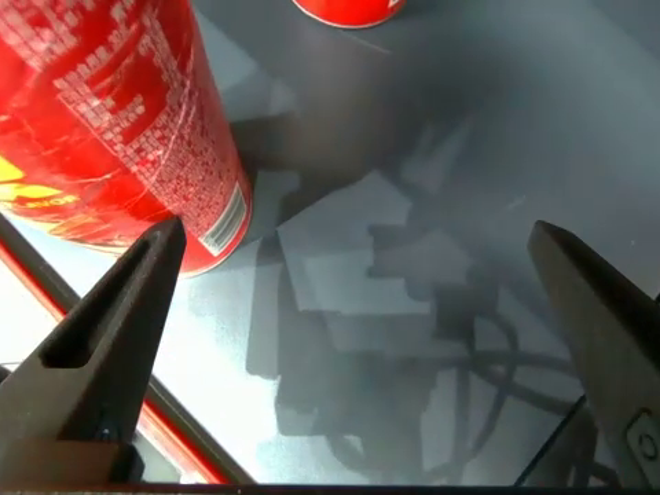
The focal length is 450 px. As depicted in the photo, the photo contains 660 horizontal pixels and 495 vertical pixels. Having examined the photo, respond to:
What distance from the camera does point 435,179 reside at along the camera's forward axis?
0.788 feet

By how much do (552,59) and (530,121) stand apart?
4.7 centimetres

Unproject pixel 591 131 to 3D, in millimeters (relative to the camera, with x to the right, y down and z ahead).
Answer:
(153, -68, 262)

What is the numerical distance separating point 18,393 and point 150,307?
0.100ft

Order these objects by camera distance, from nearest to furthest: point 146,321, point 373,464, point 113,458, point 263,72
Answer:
point 113,458
point 146,321
point 373,464
point 263,72

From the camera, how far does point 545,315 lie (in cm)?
22.8

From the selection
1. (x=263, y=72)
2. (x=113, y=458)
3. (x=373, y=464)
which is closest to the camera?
(x=113, y=458)

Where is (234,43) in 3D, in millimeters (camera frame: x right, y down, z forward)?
(-52, -112, 245)

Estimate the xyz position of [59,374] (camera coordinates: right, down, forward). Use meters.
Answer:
(-0.044, 0.020, 0.072)

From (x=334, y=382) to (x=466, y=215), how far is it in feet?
0.361

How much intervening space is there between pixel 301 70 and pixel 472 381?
0.606 feet

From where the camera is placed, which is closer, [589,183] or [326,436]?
[326,436]

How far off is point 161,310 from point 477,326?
0.544ft

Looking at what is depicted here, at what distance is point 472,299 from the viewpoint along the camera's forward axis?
0.226 m

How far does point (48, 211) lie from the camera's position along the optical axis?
10.1 centimetres

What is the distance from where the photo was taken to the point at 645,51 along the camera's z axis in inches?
10.85

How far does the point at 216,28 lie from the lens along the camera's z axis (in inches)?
9.65

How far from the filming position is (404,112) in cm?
24.8

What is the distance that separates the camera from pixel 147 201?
4.49 inches

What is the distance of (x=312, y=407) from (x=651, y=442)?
148 mm

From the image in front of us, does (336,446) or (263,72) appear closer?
(336,446)

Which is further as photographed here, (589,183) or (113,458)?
(589,183)

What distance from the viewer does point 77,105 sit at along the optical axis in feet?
0.245
